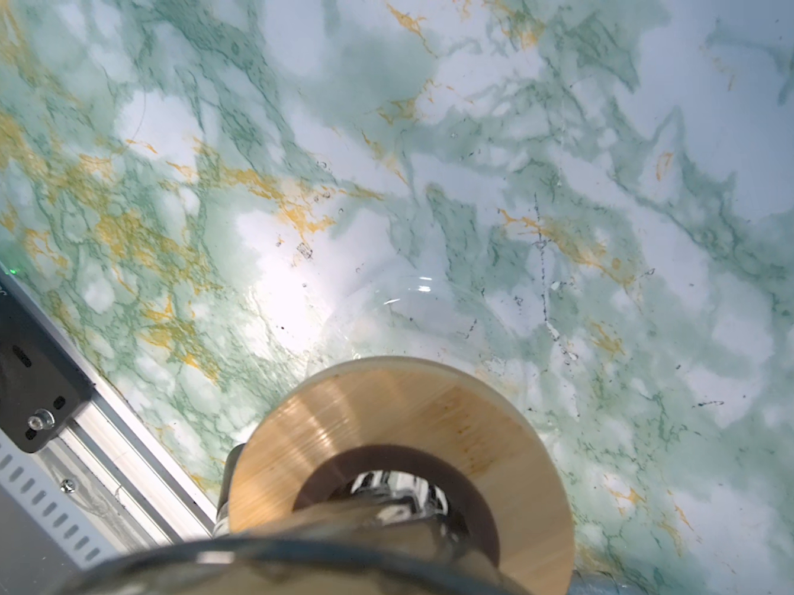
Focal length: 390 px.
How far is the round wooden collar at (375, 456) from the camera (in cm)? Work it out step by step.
True span ≈ 8.6 cm
Opposite edges: (257, 428), (568, 503)
Apparent span = √((568 − 257)² + (503 − 428)²) = 320 px
Distance from the camera = focal length × true span ÷ apparent span = 390 × 8.6 ÷ 320 = 10.5 cm
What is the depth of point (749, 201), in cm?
18.6
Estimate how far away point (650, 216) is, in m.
0.193
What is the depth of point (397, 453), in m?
0.107
